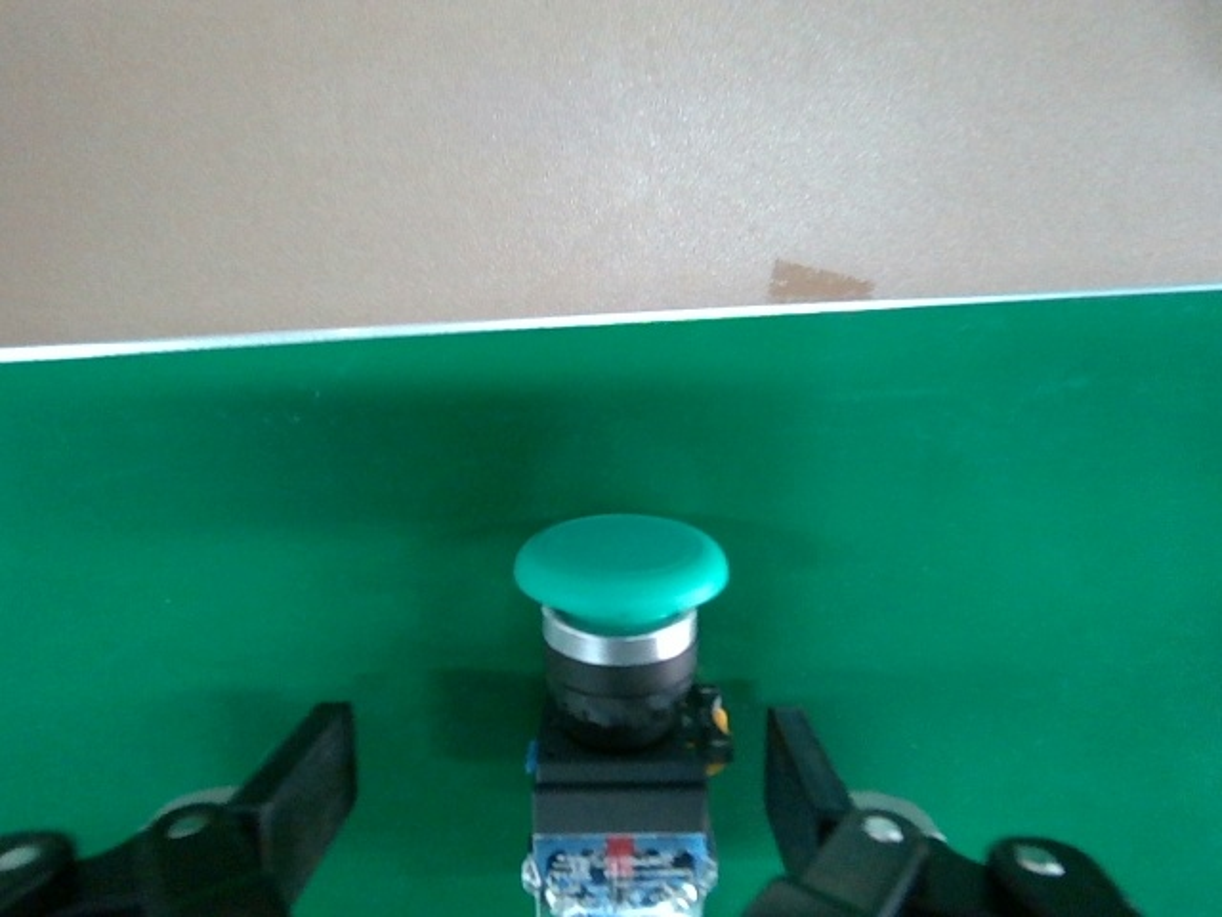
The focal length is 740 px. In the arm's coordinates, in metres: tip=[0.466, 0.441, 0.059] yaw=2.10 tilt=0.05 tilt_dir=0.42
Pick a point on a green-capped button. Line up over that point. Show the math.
Green-capped button: at (621, 574)
Going straight down, the gripper lands at: (567, 730)
Gap right in the image ~ 0.012 m
Gap up in the image ~ 0.043 m
Image right, in the arm's axes = (cos(yaw), sin(yaw)) = (cos(2.10), sin(2.10)) = (-0.505, 0.863)
Image up, in the arm's axes = (-sin(yaw), cos(yaw)) = (-0.863, -0.505)
Move = gap right * image right + gap up * image up = 0.012 * (-0.505, 0.863) + 0.043 * (-0.863, -0.505) = (-0.043, -0.011) m
Goal = tip + move = (0.466, 0.441) + (-0.043, -0.011) = (0.423, 0.430) m
Distance to move = sqrt((-0.043)**2 + (-0.011)**2) = 0.044 m
Lined up to begin with (within 0.02 m)? 0.044 >= 0.02, so no
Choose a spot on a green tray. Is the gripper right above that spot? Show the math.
Green tray: at (961, 505)
Going straight down, the gripper lands at: (567, 730)
Gap right in the image ~ 0.081 m
Gap up in the image ~ 0.053 m
Image right, in the arm's axes = (cos(yaw), sin(yaw)) = (cos(2.10), sin(2.10)) = (-0.505, 0.863)
Image up, in the arm's axes = (-sin(yaw), cos(yaw)) = (-0.863, -0.505)
Move = gap right * image right + gap up * image up = 0.081 * (-0.505, 0.863) + 0.053 * (-0.863, -0.505) = (-0.087, 0.043) m
Goal = tip + move = (0.466, 0.441) + (-0.087, 0.043) = (0.379, 0.484) m
Distance to move = sqrt((-0.087)**2 + 0.043**2) = 0.097 m
Lined up (within 0.02 m)? 0.097 >= 0.02, so no
